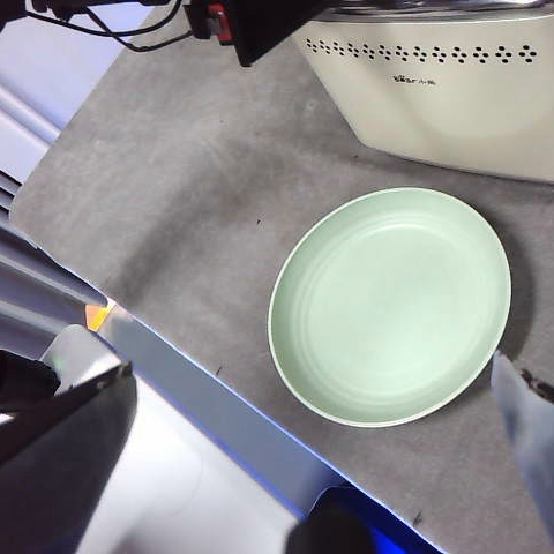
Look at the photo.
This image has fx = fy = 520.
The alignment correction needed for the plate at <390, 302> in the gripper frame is 5.7 centimetres to the right and 9.9 centimetres down.
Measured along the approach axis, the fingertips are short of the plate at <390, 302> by 26.4 centimetres.
